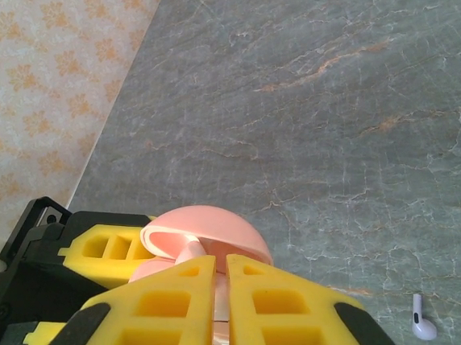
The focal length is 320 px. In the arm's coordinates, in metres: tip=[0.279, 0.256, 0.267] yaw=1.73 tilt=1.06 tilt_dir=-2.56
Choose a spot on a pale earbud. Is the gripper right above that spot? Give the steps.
Pale earbud: at (423, 329)
Going straight down, the gripper lands at: (392, 293)
Error right in the image ≈ 0.019 m
Error up in the image ≈ -0.026 m
Image right, in the arm's axes = (cos(yaw), sin(yaw)) = (cos(1.73), sin(1.73)) = (-0.159, 0.987)
Image up, in the arm's axes = (-sin(yaw), cos(yaw)) = (-0.987, -0.159)
Move = error right * image right + error up * image up = 0.019 * (-0.159, 0.987) + (-0.026) * (-0.987, -0.159) = (0.023, 0.023) m
Target = tip + move = (0.279, 0.256) + (0.023, 0.023) = (0.302, 0.279) m
Length of the move = sqrt(0.023^2 + 0.023^2) = 0.033 m
Lined up (within 0.02 m)? 0.033 >= 0.02, so no
